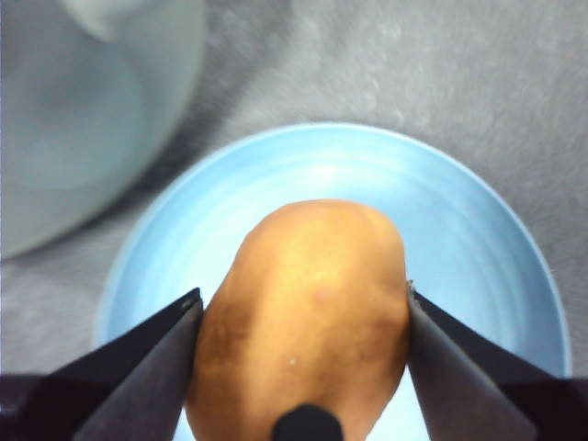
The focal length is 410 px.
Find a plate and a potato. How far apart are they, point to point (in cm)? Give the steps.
Plate: at (474, 259), depth ~ 20.6 cm
Potato: at (305, 322), depth ~ 9.1 cm
Difference in the image plane ~ 8.5 cm
Depth difference = 20.6 - 9.1 = 11.5 cm
Total distance = sqrt(difference in the image plane**2 + depth difference**2) = sqrt(8.5**2 + 11.5**2) = 14.3 cm
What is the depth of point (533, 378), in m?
0.082
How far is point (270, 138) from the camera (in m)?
0.210
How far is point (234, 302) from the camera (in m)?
0.100
